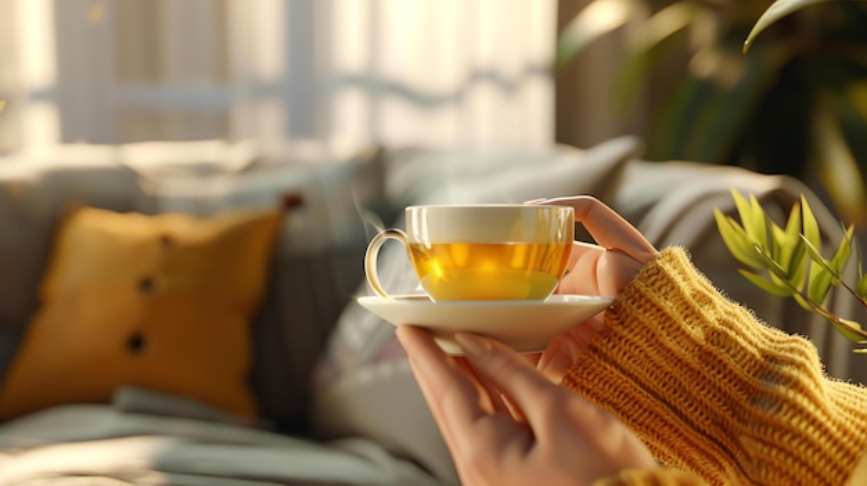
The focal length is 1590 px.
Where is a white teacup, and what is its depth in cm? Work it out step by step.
Pixel: (481, 251)
Opposite edges: (367, 254), (569, 248)
Apparent span = √((569 − 367)² + (254 − 248)²) = 202 px
Physical span ≈ 11.8 cm
Distance = focal length × physical span ÷ apparent span = 1590 × 11.8 ÷ 202 = 92.9 cm
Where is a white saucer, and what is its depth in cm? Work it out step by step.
Pixel: (489, 317)
Opposite edges: (359, 301), (611, 303)
Apparent span = √((611 − 359)² + (303 − 301)²) = 252 px
Physical span ≈ 13.6 cm
Distance = focal length × physical span ÷ apparent span = 1590 × 13.6 ÷ 252 = 85.8 cm
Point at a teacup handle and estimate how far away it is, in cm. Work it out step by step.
Pixel: (376, 254)
Opposite edges: (371, 287), (389, 229)
Apparent span = √((389 − 371)² + (287 − 229)²) = 61 px
Physical span ≈ 3.6 cm
Distance = focal length × physical span ÷ apparent span = 1590 × 3.6 ÷ 61 = 93.8 cm
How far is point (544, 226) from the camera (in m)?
0.926
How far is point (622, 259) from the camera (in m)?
0.968
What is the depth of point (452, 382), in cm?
83.7
